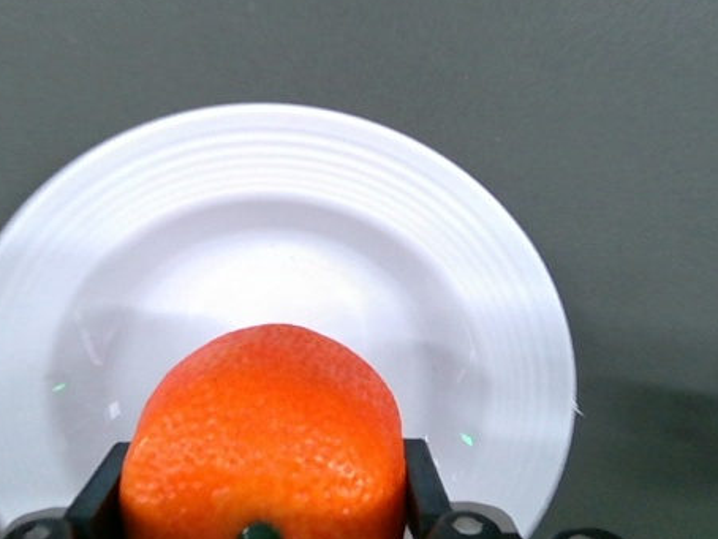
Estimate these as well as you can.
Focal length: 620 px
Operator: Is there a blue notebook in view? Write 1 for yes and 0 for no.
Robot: 0
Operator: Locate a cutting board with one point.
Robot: Not in view.
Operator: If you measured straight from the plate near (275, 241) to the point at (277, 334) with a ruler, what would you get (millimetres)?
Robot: About 79 millimeters.
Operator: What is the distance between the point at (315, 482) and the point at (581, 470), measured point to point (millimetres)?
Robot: About 193 millimeters.
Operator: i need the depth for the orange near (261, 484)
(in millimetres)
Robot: About 118 millimeters.
